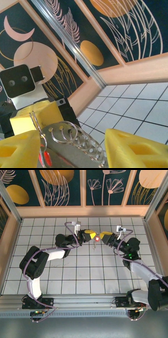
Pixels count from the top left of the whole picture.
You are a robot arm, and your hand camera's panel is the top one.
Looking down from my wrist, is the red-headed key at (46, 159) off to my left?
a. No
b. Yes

b

